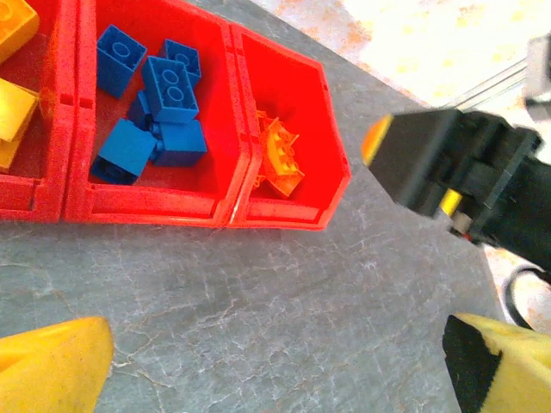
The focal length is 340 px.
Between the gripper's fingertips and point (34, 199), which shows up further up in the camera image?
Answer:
point (34, 199)
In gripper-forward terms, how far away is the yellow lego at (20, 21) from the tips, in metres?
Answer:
0.194 metres
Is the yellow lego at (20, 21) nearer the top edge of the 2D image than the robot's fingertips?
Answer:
yes
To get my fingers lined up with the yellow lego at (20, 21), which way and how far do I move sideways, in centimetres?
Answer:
17.8 centimetres to the left
